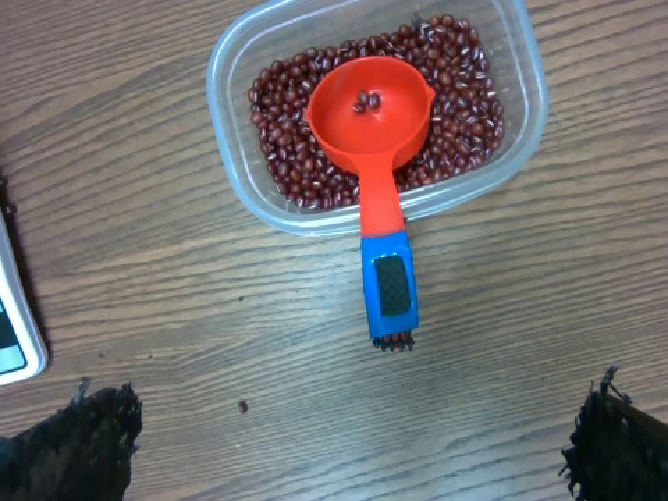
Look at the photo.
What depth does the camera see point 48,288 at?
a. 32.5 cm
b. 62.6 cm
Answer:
a.
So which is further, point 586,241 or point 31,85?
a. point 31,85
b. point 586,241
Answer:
a.
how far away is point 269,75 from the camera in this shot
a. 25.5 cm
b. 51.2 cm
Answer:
a.
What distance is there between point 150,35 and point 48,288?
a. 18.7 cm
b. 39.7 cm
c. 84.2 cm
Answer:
a.
